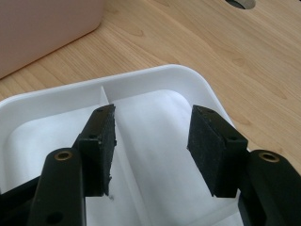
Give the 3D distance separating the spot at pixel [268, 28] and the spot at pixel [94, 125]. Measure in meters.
Roughly 0.276m.

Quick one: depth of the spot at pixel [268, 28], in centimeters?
Looks like 26.9cm.

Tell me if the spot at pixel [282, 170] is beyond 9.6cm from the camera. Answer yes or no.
No.

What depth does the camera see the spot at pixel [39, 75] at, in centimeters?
16.3cm.

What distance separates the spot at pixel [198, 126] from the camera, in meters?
0.096m, roughly.

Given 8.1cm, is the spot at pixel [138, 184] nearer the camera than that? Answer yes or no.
No.

